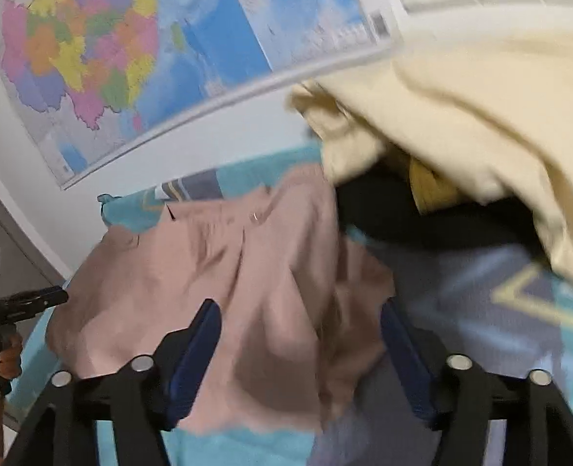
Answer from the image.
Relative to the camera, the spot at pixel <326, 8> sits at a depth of 264 mm.
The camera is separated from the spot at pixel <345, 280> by 247 mm.
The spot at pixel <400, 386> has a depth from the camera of 174 mm.
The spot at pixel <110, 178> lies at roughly 599 mm from the camera.
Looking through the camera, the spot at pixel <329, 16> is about 270 mm away.
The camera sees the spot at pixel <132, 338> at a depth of 283 mm.
